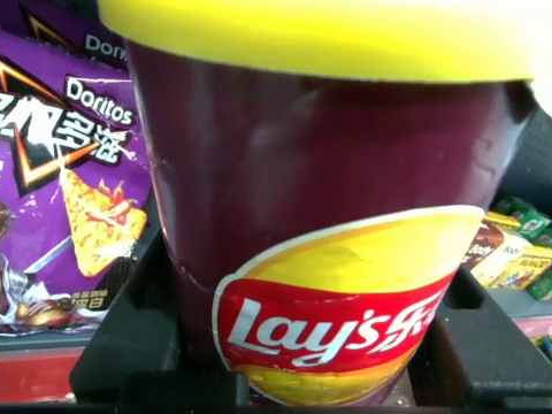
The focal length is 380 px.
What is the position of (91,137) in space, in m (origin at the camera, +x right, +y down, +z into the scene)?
(-0.138, -0.052, 0.281)

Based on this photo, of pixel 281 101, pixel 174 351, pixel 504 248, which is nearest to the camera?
pixel 281 101

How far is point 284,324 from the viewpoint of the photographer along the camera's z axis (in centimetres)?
6.5

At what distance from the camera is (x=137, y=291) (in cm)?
8.7

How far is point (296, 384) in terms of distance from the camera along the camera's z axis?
75 mm

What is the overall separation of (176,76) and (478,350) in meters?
0.07

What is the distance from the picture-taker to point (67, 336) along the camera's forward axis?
29.9 cm

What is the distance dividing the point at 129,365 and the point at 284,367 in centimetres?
3.0

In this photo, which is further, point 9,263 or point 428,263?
point 9,263

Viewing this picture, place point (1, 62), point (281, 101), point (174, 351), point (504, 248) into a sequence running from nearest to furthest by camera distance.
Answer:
1. point (281, 101)
2. point (174, 351)
3. point (1, 62)
4. point (504, 248)

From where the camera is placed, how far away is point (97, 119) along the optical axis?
0.28 m

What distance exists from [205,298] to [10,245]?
0.24m

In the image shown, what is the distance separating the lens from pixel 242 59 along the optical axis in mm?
42

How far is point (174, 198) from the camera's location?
6.1cm

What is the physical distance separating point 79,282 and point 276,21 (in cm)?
28.4

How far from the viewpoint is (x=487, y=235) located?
0.46 metres

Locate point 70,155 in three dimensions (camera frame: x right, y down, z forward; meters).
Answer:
(-0.144, -0.036, 0.264)

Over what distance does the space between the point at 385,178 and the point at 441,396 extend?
2.22 inches

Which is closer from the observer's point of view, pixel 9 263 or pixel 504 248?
pixel 9 263

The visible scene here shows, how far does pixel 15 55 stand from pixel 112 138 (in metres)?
0.08

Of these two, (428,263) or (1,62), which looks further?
(1,62)

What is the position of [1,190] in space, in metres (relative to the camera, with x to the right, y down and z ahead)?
(-0.178, -0.011, 0.242)

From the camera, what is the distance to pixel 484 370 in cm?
7.0
